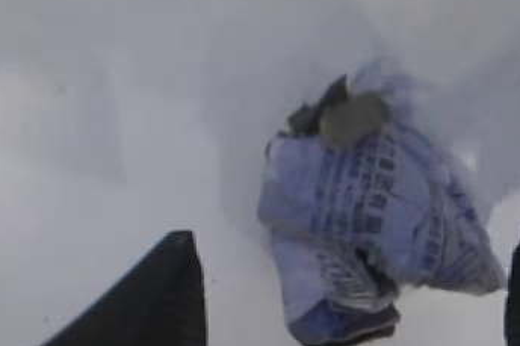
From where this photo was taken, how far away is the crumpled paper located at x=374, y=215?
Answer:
0.122 m
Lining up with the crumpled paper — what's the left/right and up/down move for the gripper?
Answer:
right by 0.004 m and up by 0.004 m
